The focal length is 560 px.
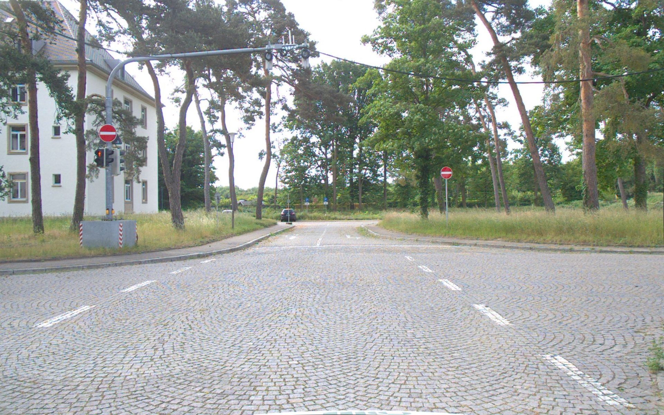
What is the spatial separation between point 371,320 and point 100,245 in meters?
14.0

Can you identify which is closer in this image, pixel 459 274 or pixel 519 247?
pixel 459 274

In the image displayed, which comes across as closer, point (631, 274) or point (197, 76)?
point (631, 274)

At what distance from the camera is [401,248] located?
2138 cm

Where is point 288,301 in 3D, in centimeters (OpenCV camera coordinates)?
(-79, 150, 911)

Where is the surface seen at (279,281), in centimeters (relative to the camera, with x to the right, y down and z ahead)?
(-120, 153, 1155)

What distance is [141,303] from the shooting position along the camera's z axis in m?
9.23

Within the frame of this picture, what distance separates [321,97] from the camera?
44448 mm

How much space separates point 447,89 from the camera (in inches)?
1375

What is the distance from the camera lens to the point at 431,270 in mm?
13440

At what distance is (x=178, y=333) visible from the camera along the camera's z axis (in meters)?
6.97

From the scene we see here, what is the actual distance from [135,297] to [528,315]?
6472 mm

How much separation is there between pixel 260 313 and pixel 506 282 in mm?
5431

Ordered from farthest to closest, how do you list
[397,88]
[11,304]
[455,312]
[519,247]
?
[397,88]
[519,247]
[11,304]
[455,312]

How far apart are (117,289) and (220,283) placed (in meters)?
1.96

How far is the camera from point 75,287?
11367 mm

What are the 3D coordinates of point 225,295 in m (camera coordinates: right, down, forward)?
(-1.98, 1.53, 9.83)

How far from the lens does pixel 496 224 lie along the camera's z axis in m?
25.2

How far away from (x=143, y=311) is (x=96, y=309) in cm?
77

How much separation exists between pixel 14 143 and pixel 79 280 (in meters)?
36.3

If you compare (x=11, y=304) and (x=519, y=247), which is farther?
(x=519, y=247)

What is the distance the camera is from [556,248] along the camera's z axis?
20.8 meters

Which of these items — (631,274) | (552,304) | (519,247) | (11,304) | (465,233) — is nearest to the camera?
(552,304)
